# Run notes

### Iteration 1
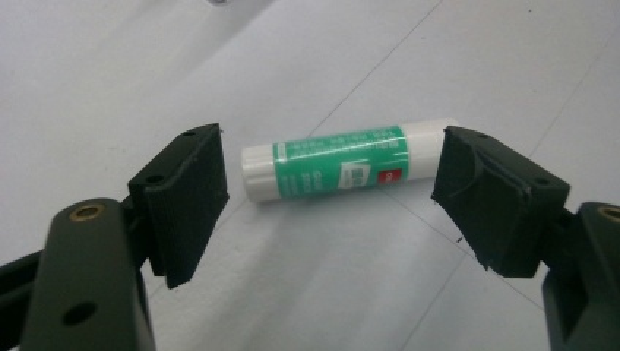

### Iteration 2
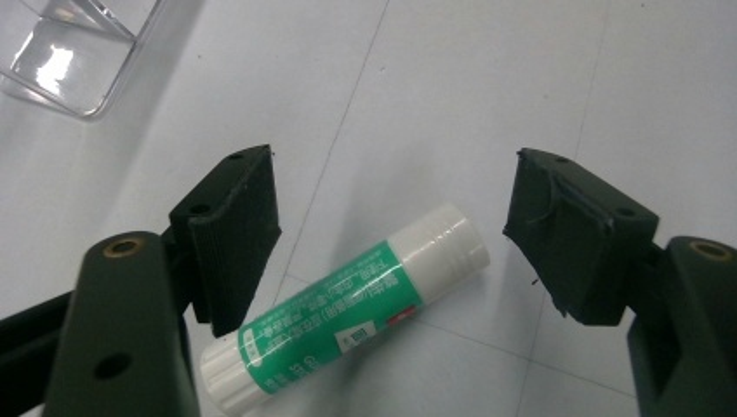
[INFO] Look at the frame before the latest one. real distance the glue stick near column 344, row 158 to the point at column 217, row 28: 13.5 centimetres
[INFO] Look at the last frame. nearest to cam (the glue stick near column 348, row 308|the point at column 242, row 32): the glue stick near column 348, row 308

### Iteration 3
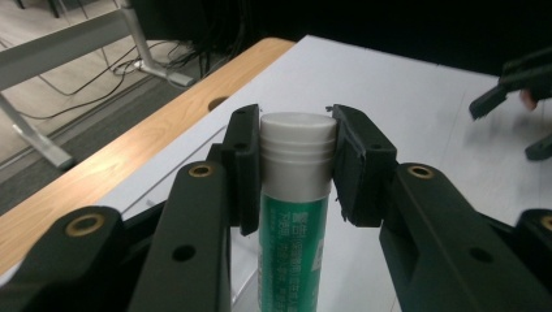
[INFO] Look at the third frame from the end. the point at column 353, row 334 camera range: 12.9 centimetres

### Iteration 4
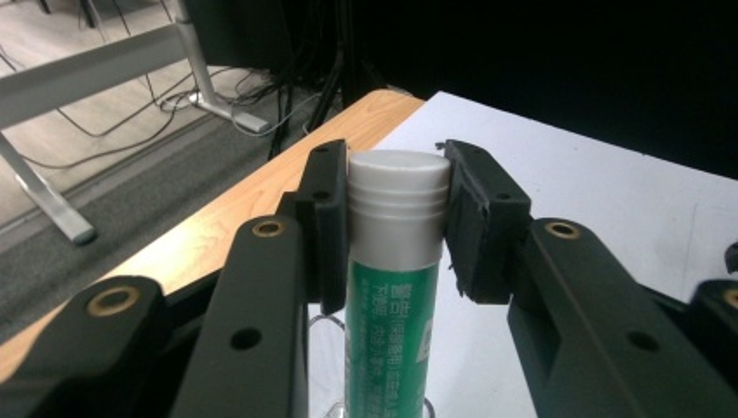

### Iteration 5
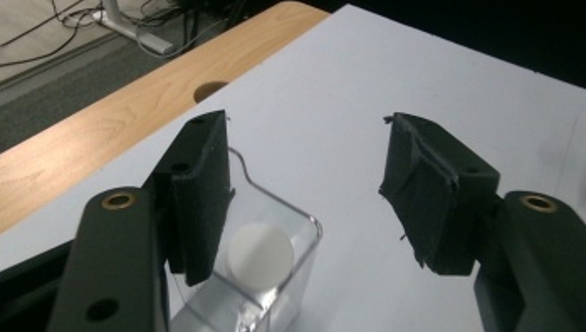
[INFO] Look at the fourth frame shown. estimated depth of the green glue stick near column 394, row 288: 10.3 centimetres
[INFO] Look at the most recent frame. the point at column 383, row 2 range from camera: 112.3 centimetres

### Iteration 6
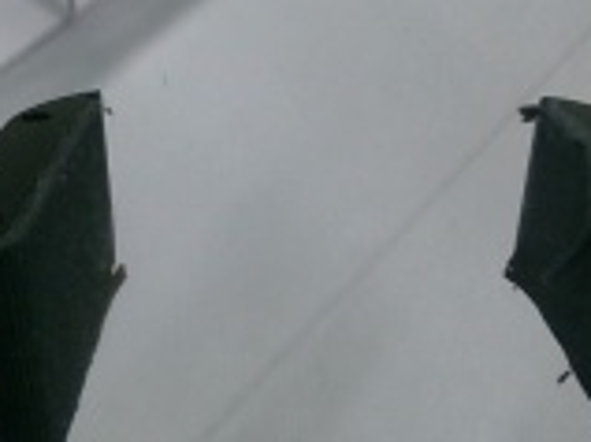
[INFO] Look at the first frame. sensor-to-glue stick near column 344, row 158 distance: 13.4 centimetres
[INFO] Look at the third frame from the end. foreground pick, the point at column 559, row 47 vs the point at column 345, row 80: the point at column 559, row 47
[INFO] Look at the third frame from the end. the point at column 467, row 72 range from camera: 113.8 centimetres
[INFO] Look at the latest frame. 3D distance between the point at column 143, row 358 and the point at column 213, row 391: 1.8 centimetres
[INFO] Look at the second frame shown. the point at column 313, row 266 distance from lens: 14.6 centimetres
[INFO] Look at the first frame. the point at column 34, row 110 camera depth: 18.3 centimetres
